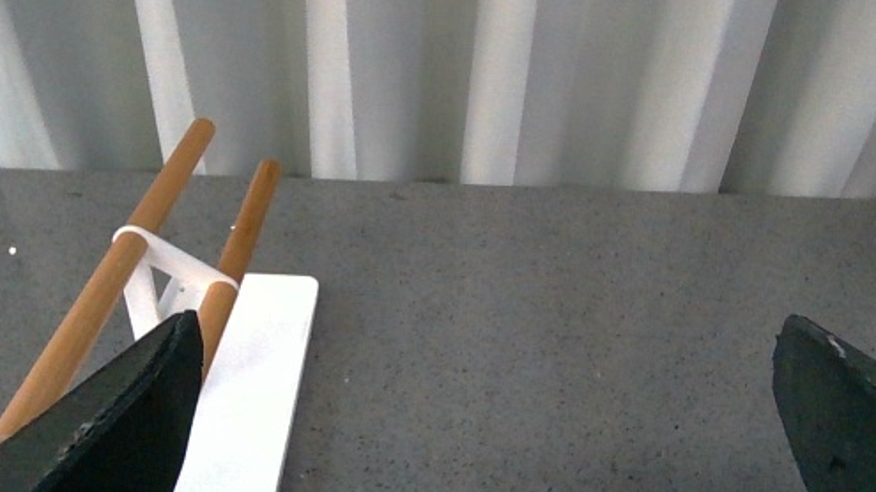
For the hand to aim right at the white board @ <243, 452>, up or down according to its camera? Down.
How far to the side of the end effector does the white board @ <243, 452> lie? 10.5 cm to the left.
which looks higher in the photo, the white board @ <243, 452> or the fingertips The fingertips.
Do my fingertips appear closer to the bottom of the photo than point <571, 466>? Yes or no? No.
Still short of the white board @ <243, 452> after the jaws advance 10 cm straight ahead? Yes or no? Yes.
